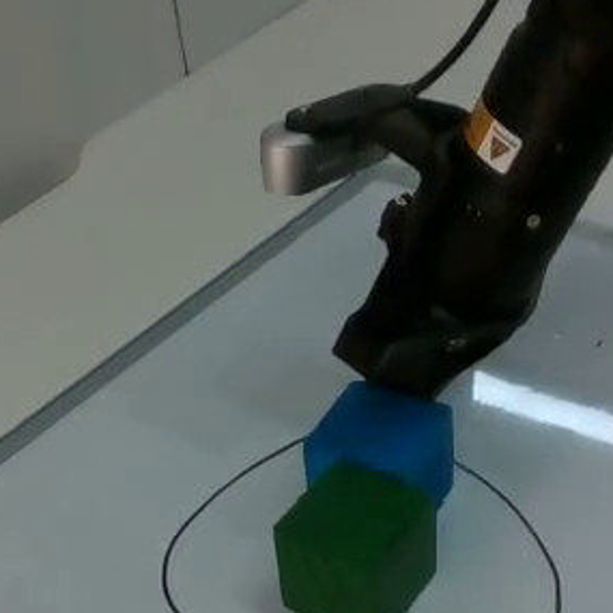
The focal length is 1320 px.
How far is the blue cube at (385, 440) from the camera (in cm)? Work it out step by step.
Real size: about 6.2 cm
Edge pixels: (315, 430), (453, 451)
Size in pixels = sqrt((453 - 315)^2 + (451 - 430)^2) = 140 px
Depth = focal length * real size / size in pixels = 1320 * 6.2 / 140 = 58.5 cm
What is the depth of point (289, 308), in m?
0.736
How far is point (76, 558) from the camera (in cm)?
60.9
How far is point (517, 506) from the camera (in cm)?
59.4
